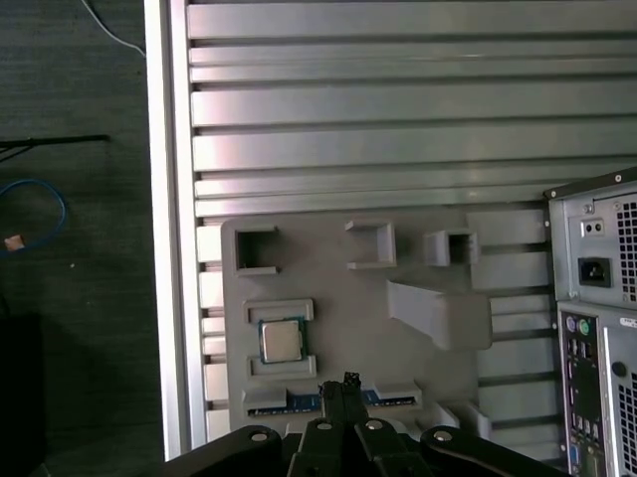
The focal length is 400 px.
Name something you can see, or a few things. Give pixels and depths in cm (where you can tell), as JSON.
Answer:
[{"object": "flat grey plastic tray", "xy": [348, 298], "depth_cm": 34.3}, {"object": "blue cable", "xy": [64, 210]}, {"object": "small square cpu", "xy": [282, 341], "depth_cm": 32.4}, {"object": "thin green strip", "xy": [307, 403], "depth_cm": 32.1}]

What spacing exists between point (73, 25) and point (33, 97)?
0.828 ft

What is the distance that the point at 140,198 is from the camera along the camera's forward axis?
1.178 meters

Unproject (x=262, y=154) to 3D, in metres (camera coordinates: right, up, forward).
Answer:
(-0.049, 0.079, 0.349)

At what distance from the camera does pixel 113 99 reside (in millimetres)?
1188

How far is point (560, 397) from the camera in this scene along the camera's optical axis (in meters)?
0.354

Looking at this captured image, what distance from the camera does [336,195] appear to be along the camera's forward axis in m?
0.353

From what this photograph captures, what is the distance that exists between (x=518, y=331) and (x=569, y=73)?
250 millimetres

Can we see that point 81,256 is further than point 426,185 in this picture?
Yes

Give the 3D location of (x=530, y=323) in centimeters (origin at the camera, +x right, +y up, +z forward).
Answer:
(19.7, -7.3, 36.0)

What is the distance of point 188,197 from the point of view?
1.127 ft

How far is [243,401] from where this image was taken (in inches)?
12.39

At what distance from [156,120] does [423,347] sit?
0.307m

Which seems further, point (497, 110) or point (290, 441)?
point (497, 110)

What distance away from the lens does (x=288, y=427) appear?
32.5 cm

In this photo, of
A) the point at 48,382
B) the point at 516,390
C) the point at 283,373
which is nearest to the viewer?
the point at 283,373

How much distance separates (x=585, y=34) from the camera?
14.66 inches

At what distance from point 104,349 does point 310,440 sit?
1.251 metres
